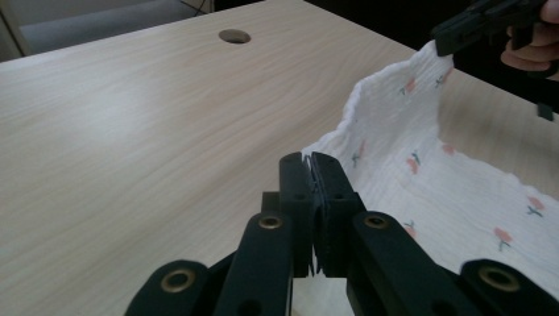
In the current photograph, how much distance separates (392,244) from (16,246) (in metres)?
0.23

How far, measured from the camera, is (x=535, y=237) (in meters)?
0.26

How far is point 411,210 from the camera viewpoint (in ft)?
0.84

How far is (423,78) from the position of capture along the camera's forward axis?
27.2 cm

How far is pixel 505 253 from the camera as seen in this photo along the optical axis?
0.796 ft

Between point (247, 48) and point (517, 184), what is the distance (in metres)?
0.37

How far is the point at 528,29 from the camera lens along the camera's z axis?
268 millimetres

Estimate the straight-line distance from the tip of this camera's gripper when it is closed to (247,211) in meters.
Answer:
0.13

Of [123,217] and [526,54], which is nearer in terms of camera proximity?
[123,217]

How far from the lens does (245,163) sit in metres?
0.27

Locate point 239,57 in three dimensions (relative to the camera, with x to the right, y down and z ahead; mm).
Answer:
(-56, -140, 397)

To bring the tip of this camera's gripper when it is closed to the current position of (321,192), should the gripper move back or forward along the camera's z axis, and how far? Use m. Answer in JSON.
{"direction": "back", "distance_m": 0.030}

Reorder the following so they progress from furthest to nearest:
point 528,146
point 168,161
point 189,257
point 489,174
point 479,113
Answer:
point 479,113 → point 528,146 → point 489,174 → point 168,161 → point 189,257

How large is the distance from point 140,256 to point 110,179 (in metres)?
0.07

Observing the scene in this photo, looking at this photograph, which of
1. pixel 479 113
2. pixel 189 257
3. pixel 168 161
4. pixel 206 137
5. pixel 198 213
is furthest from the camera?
pixel 479 113

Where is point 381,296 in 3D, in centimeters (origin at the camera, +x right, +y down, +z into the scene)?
(1.9, 2.6, 5.4)

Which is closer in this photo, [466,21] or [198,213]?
[198,213]

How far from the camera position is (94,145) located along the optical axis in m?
0.25

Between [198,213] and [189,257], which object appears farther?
[198,213]

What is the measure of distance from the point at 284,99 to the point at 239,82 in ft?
0.20

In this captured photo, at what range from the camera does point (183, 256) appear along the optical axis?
19.9 centimetres

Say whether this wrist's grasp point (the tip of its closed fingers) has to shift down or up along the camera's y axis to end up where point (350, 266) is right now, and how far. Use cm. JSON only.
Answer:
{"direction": "down", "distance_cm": 2.1}

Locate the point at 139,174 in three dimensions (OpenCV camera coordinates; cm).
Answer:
(-11.7, 1.3, 23.8)

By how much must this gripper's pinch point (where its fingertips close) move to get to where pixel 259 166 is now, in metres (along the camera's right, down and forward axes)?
(-0.029, 0.000, 0.152)

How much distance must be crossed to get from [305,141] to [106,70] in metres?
0.24

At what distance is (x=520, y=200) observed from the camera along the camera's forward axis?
0.29 m

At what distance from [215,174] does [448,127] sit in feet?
0.97
